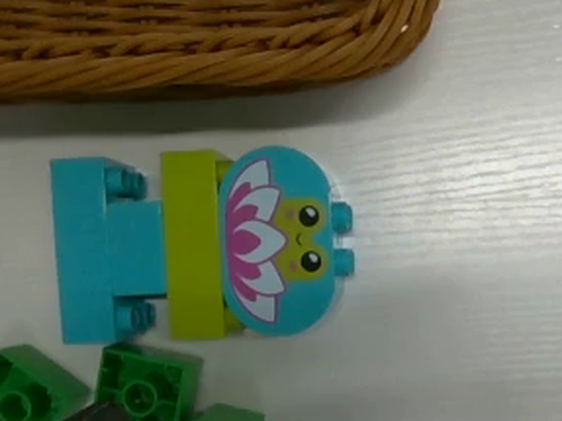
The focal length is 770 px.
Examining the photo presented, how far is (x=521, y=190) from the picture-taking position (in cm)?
27.5

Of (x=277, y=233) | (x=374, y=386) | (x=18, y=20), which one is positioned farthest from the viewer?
(x=18, y=20)

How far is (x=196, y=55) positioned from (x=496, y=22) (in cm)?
11.4

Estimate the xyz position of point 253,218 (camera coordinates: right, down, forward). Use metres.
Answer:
(-0.009, 0.003, 0.260)

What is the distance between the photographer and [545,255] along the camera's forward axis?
10.72 inches

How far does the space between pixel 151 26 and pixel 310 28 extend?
86 millimetres

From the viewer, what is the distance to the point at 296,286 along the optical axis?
0.840 ft

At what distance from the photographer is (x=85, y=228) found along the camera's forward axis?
0.270m

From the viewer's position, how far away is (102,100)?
0.987 feet

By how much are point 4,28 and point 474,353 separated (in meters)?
0.211

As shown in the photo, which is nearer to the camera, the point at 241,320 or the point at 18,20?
the point at 241,320

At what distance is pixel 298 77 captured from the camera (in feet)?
0.766

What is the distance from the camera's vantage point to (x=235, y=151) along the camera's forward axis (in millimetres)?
294

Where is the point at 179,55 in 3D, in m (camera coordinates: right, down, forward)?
(-0.029, -0.045, 0.238)

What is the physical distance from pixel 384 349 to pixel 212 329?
0.214ft

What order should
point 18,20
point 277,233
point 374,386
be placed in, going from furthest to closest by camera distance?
point 18,20 > point 374,386 > point 277,233

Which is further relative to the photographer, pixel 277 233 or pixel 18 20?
pixel 18 20

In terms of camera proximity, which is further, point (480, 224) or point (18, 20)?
point (18, 20)

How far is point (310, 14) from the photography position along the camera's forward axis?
28.5 cm

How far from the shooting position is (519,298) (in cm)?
27.3

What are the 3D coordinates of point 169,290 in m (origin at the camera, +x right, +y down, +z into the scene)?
(-0.037, 0.027, 0.264)

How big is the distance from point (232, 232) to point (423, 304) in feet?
0.248
